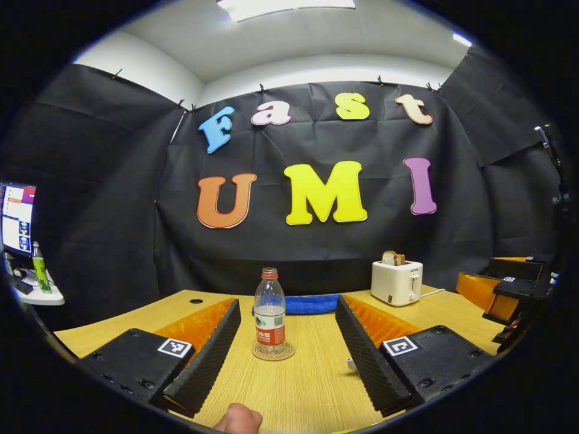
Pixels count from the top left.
Compared to the surface at (285, 348), how much farther from the lens is the surface at (433, 153) (cm)? A rough figure will do. Just the number. Answer: 40
The surface at (287, 232) and the surface at (286, 339): which of them is farther from the lens? Answer: surface at (287, 232)
Looking from the camera, how much further away is the surface at (366, 299) than the surface at (385, 317) (cm)? A rough figure will do. Just the number. Answer: 47
Give me the range from the camera to the surface at (236, 343). [cm] A rough figure will do. Just the number. Answer: 32
